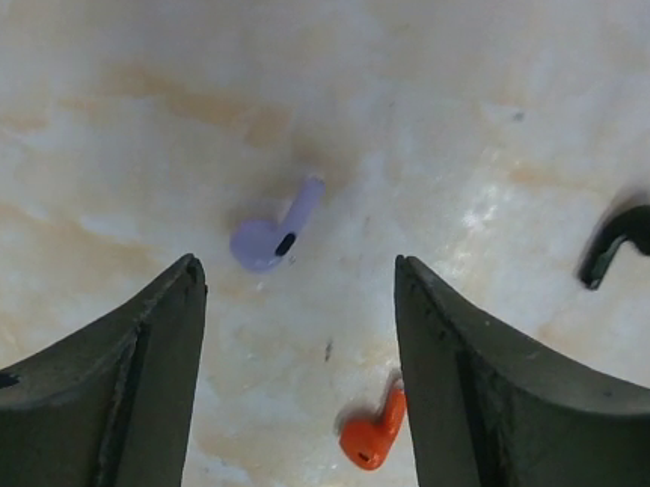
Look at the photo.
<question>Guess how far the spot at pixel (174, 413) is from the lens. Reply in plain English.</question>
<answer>From where the picture was taken, the spot at pixel (174, 413) is about 11.5 centimeters away.</answer>
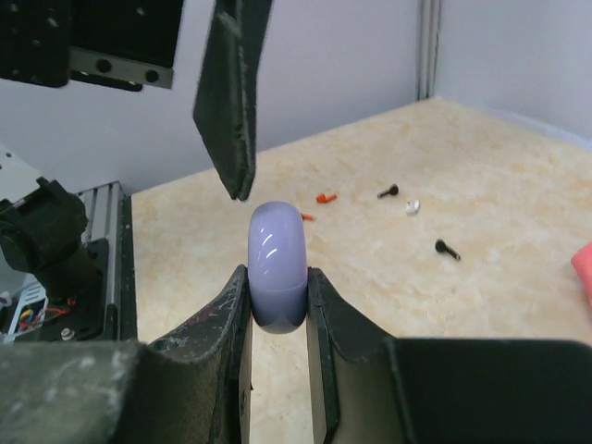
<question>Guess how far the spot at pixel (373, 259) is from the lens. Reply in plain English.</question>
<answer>From where the picture was taken, the spot at pixel (373, 259) is about 44.8 centimeters away.</answer>
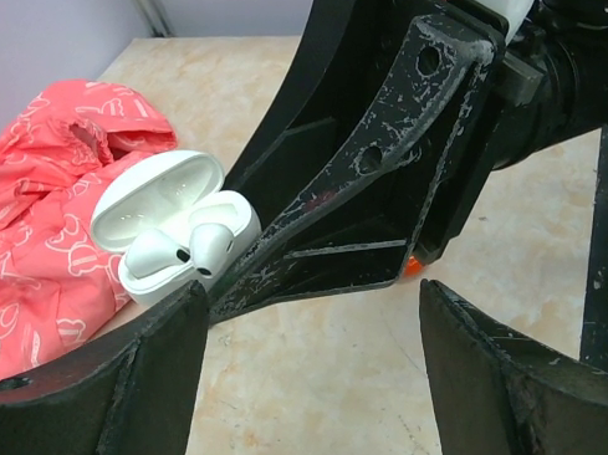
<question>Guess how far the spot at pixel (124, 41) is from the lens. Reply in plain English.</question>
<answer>From where the picture was taken, the spot at pixel (124, 41) is about 81.9 centimeters away.</answer>
